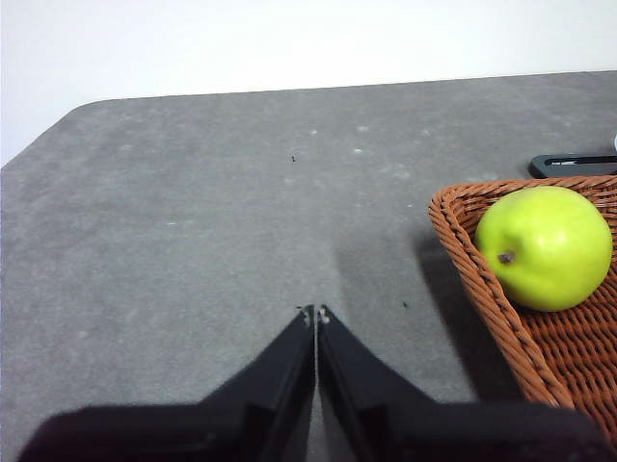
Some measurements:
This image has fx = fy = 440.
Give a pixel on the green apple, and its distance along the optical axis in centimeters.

<545, 246>, 23.0 centimetres

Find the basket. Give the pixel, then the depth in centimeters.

<482, 279>, 22.2 centimetres

